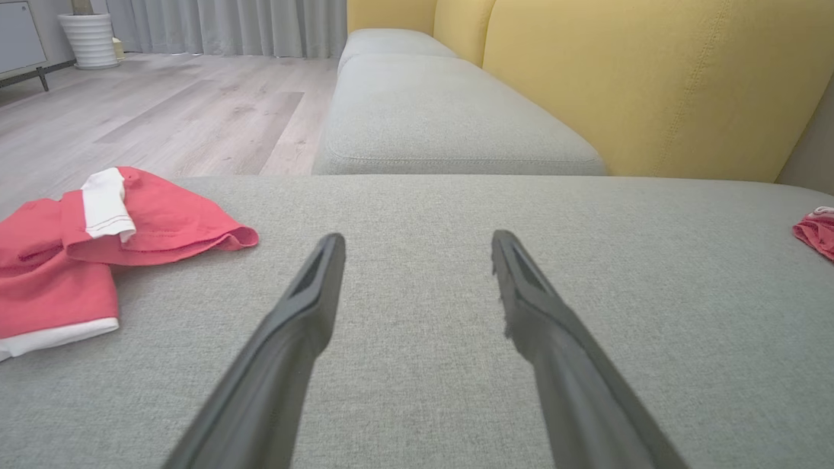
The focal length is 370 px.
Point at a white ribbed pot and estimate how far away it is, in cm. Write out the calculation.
Location: (85, 28)
Endpoints: (70, 43), (112, 36)
Span in the image = √((112 − 70)² + (43 − 36)²) = 43 px
True span ≈ 29.1 cm
Distance = focal length × true span ÷ span in the image = 370 × 29.1 ÷ 43 = 250.4 cm
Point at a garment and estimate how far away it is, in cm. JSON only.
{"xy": [31, 298], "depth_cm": 23.2}
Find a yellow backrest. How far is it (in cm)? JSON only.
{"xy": [675, 56], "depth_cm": 61.3}
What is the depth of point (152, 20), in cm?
323.9
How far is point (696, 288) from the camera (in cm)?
30.2
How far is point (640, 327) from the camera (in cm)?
26.6
